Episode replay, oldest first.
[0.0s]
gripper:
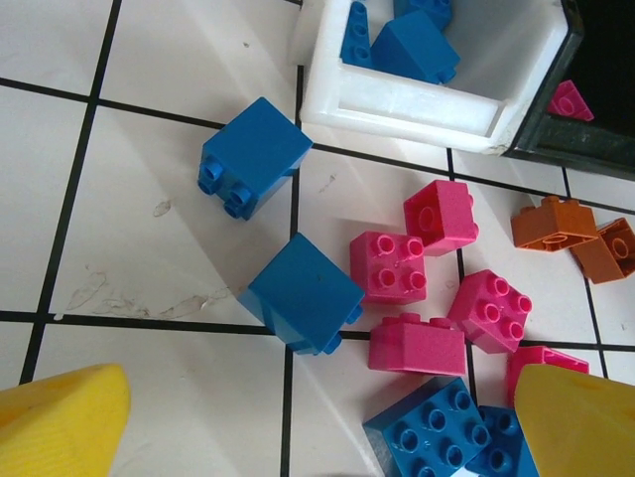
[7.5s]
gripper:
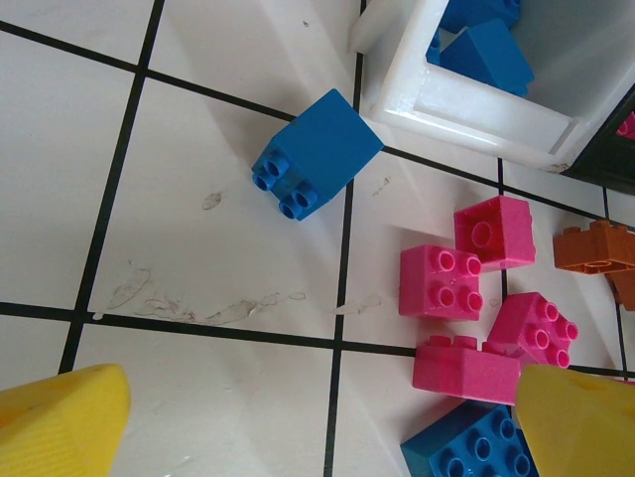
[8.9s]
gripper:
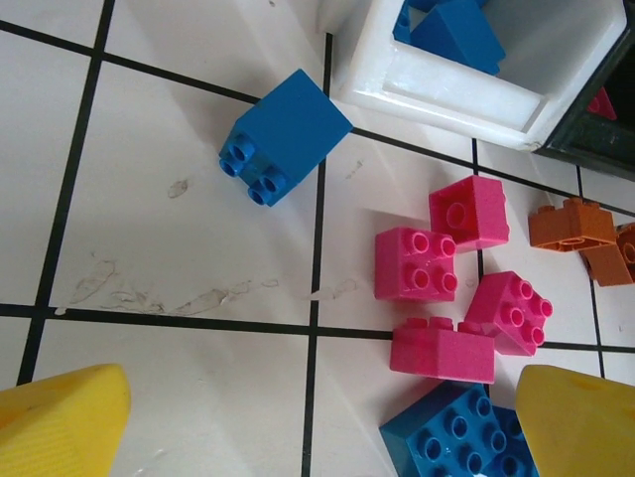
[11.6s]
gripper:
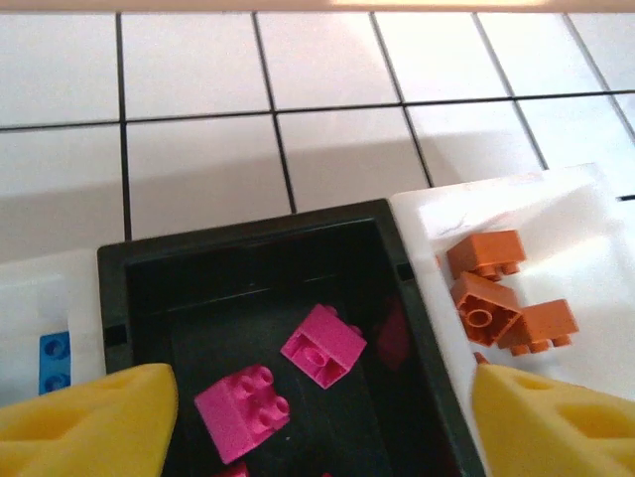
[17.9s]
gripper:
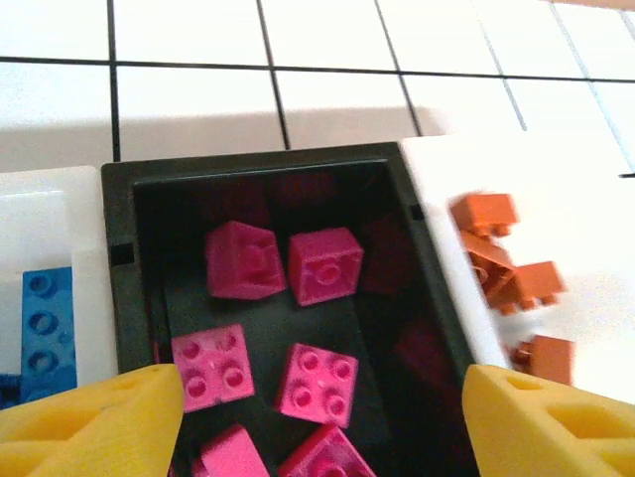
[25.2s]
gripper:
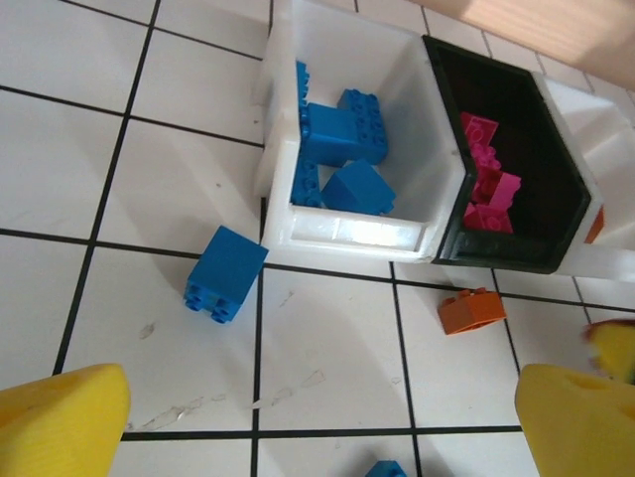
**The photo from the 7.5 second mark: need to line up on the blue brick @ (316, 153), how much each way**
Left: 0.2 centimeters / up: 3.6 centimeters

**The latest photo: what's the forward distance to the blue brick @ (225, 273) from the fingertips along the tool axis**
Approximately 11.2 centimeters

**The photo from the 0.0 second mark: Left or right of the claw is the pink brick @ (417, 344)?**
Right

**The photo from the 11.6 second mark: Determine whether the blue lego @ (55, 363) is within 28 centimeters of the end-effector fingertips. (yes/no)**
Yes

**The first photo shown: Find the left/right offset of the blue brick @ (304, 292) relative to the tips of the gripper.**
Left: 0.6 centimeters

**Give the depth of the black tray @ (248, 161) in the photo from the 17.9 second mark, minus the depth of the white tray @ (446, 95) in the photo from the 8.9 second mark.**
-2.9 centimeters

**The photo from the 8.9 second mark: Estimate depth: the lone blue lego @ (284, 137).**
Approximately 14.5 centimeters

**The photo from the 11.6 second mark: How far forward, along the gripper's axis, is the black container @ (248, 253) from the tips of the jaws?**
Approximately 7.5 centimeters

